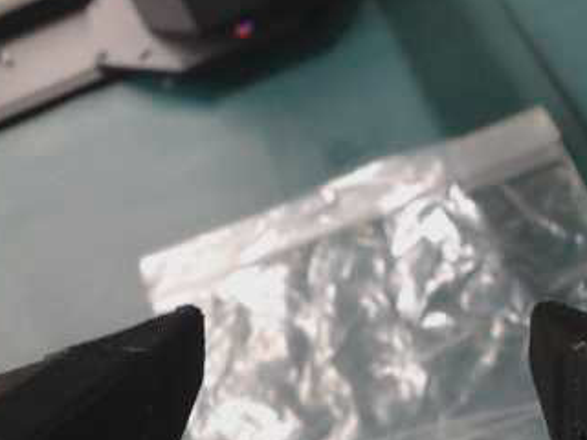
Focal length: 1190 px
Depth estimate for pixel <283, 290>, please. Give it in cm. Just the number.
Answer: 56.7
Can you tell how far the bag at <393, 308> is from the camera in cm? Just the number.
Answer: 53.1
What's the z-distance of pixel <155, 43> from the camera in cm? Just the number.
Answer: 75.6
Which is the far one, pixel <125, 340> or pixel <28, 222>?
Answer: pixel <28, 222>
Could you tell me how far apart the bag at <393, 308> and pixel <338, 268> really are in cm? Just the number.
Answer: 4.4
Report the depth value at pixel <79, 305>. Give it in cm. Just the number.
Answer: 61.8
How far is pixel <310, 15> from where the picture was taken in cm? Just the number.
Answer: 72.6
